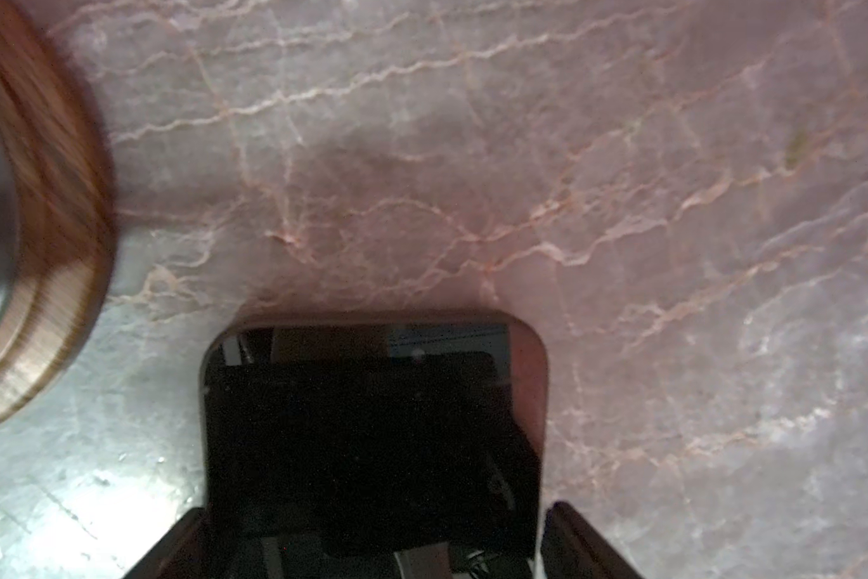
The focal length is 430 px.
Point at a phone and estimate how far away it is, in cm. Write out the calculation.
Position in the image: (374, 429)
Edge pixels: (208, 505), (539, 495)
Size in pixels = √((539 − 208)² + (505 − 495)²) = 331 px
Actual size ≈ 7.1 cm
Distance = focal length × actual size ÷ size in pixels = 430 × 7.1 ÷ 331 = 9.2 cm
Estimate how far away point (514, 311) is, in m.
0.10
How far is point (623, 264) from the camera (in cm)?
9.9
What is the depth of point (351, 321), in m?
0.09
